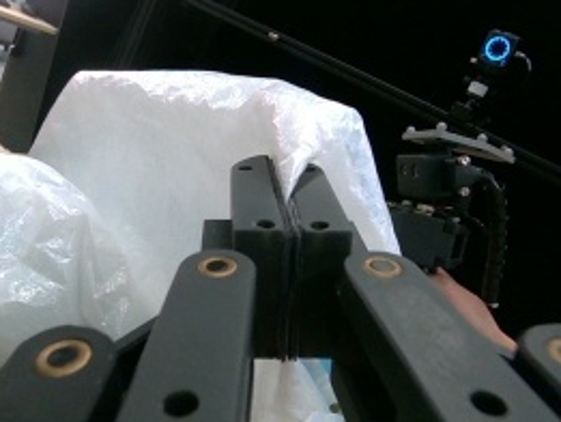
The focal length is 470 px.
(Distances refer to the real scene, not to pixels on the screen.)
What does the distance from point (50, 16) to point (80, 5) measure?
218 millimetres

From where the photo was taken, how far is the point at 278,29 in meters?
1.46

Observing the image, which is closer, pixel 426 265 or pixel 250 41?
pixel 426 265

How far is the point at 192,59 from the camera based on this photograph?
157.1 centimetres

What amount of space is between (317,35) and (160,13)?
541 millimetres

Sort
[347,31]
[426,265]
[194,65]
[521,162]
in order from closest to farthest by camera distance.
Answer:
[426,265], [521,162], [347,31], [194,65]

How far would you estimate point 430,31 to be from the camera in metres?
1.26

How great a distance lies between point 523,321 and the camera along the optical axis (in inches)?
46.90

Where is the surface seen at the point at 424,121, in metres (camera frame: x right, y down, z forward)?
(0.362, -0.227, 1.214)

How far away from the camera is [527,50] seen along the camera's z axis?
3.822ft

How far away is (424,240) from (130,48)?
1521 mm

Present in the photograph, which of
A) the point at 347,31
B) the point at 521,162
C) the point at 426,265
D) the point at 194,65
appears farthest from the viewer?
the point at 194,65

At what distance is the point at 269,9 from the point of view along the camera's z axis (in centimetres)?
146.8

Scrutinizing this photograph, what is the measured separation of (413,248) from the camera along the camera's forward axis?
11.70 inches

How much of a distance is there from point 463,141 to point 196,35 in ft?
4.65

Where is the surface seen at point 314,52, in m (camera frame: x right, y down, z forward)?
(0.092, -0.434, 1.290)

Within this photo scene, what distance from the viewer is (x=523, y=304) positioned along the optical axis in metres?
1.19

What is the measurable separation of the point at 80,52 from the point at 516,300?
5.241ft

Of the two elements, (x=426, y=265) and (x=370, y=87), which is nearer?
(x=426, y=265)

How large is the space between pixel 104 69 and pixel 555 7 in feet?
4.66

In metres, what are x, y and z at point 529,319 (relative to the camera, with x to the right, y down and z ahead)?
(0.607, 0.266, 1.185)

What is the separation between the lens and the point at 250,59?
1.45 metres
